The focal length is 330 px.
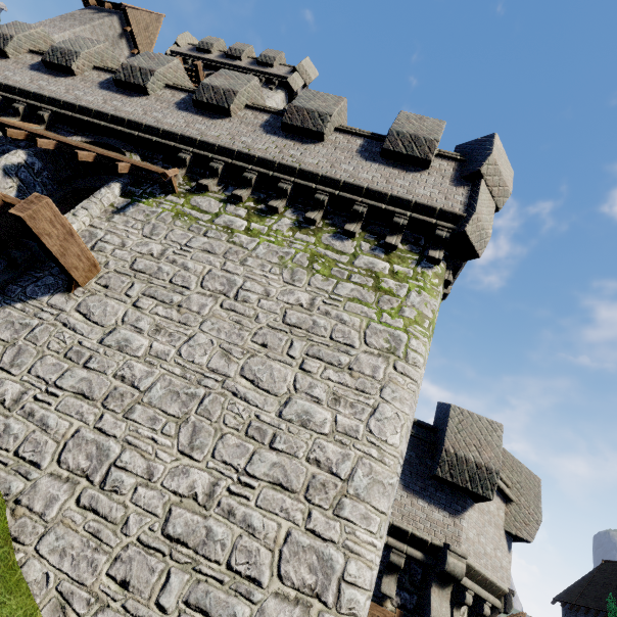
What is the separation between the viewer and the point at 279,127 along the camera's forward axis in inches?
376

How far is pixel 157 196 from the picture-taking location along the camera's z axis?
27.2 ft

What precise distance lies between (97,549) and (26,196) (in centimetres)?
952

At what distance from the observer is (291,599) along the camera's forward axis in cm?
405

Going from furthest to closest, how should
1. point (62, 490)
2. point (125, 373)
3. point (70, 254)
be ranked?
1. point (70, 254)
2. point (125, 373)
3. point (62, 490)

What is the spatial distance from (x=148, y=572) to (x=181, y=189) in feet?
25.7

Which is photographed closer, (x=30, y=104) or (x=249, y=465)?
(x=249, y=465)

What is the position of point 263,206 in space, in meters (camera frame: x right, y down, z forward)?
(-1.14, -2.57, 8.21)

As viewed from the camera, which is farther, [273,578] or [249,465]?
[249,465]

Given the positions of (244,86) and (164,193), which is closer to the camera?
(164,193)

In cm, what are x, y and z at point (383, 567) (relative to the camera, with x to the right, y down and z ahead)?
(171, 587, 751)

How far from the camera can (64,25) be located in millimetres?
21034

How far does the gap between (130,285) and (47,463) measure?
3280mm

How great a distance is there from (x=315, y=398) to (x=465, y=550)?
5.72 m

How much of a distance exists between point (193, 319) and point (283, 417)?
8.39 feet

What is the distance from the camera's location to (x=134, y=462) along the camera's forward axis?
4847mm

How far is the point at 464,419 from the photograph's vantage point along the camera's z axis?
836cm

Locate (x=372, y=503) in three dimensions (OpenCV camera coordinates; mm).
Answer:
(915, 2781, 4724)

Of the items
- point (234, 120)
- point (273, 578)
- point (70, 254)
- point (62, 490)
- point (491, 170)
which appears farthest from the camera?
point (234, 120)

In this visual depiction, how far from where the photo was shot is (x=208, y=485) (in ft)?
15.4

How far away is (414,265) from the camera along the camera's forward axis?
727 cm

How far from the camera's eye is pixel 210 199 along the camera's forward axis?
27.2ft

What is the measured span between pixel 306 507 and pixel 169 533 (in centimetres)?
184
